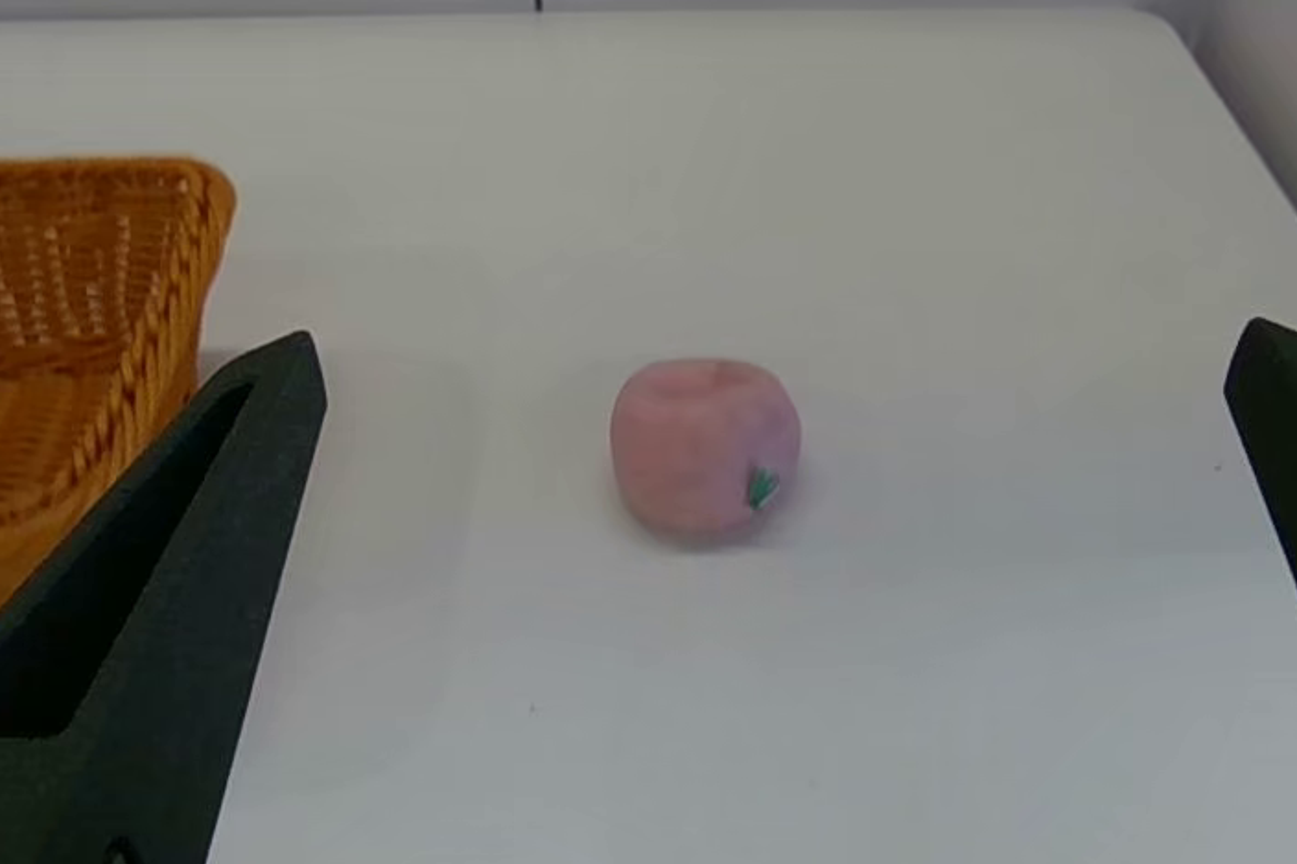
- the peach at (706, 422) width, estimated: 2.4 inches
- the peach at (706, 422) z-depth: 14.5 inches
